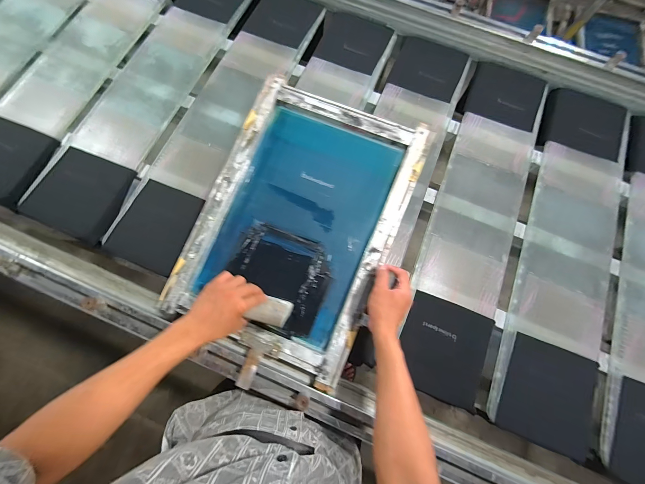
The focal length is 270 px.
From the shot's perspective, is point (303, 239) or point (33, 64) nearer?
point (303, 239)

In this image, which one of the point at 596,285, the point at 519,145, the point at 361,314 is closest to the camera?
the point at 361,314

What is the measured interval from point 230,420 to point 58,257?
51.8 centimetres

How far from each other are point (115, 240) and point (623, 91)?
131.4 centimetres

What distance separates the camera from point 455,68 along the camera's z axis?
0.723 m

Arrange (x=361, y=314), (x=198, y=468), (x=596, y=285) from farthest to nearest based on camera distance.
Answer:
(x=596, y=285) → (x=361, y=314) → (x=198, y=468)

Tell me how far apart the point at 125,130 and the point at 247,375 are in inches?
25.86

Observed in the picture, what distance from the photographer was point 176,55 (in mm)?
747

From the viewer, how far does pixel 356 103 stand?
71.8cm

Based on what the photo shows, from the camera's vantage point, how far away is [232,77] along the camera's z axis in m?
0.727

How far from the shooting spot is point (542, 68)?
755 mm

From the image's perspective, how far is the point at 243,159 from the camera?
59.4 cm

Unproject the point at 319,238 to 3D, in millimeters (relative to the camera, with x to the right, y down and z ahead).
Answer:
(-6, -8, 583)

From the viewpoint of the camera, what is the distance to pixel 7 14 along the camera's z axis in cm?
74.7

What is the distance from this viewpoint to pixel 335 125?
604 mm

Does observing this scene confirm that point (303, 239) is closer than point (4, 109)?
Yes

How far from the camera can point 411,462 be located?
339 millimetres

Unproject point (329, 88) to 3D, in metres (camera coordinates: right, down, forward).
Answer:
(0.019, -0.406, 0.724)

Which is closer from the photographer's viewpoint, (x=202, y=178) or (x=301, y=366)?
(x=301, y=366)

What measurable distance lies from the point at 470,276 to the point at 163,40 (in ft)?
3.299

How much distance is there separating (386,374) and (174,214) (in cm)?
56.0

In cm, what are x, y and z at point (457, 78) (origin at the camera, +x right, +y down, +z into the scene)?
(36.2, -43.8, 73.1)

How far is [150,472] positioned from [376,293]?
35.9cm
